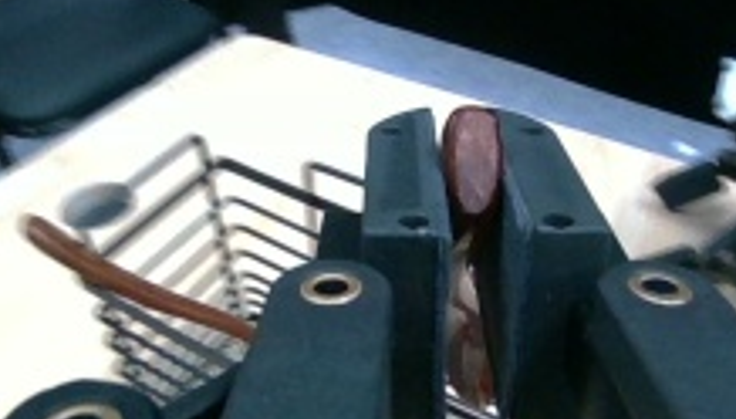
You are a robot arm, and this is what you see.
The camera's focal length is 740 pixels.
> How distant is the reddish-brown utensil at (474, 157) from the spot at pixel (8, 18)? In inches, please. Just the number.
46.0
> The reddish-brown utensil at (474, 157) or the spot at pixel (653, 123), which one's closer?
reddish-brown utensil at (474, 157)
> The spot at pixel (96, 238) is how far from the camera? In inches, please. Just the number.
18.8
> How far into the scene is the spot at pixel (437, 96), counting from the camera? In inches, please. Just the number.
23.4
